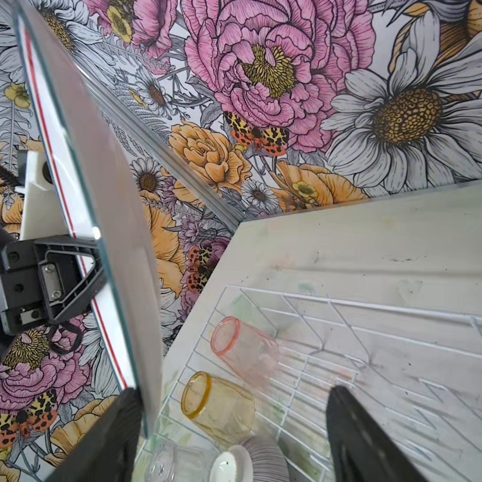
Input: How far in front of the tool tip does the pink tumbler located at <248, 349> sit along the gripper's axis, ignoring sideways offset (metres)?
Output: 0.277 metres
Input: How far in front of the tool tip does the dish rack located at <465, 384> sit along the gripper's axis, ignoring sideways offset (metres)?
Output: 0.147 metres
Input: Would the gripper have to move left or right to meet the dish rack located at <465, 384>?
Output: right
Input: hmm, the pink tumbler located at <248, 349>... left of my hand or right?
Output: right
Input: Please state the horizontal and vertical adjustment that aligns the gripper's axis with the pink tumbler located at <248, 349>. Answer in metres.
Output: right by 0.029 metres, then down by 0.273 metres
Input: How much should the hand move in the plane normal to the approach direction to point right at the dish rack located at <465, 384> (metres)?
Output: right by 0.248 metres, then down by 0.184 metres
